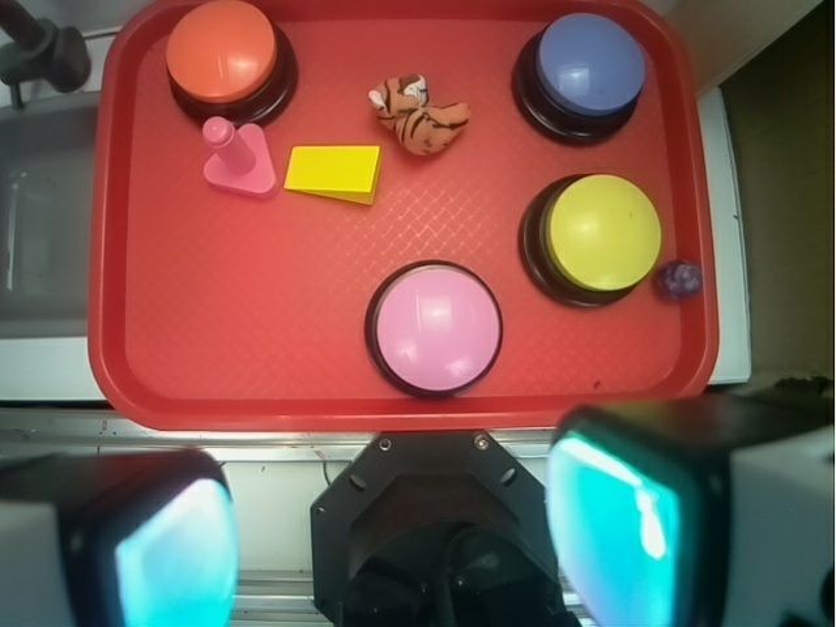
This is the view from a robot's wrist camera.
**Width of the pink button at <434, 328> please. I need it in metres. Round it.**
0.08 m or so.

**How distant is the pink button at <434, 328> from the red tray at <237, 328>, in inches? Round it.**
Estimated: 5 in.

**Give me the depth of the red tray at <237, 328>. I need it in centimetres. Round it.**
Roughly 28 cm.

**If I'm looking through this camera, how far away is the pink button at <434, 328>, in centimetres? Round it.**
About 25 cm.

